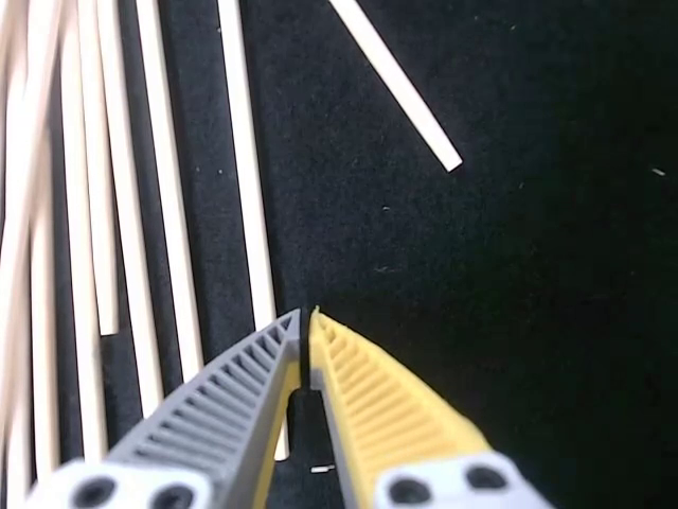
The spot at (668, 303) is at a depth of 133 mm.
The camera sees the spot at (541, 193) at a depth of 138 mm.
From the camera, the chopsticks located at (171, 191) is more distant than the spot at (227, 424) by 61 mm.
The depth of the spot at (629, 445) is 133 mm.
